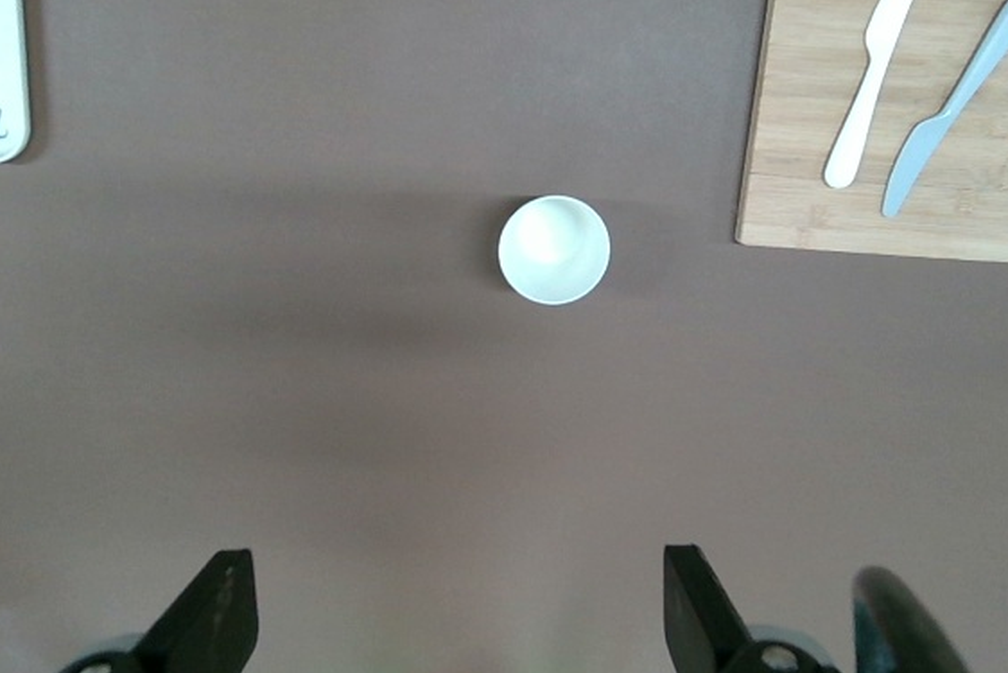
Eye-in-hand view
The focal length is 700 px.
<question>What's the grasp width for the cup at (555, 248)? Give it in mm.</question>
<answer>Approximately 77mm</answer>
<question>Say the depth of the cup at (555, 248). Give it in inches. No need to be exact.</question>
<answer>Approximately 22in</answer>
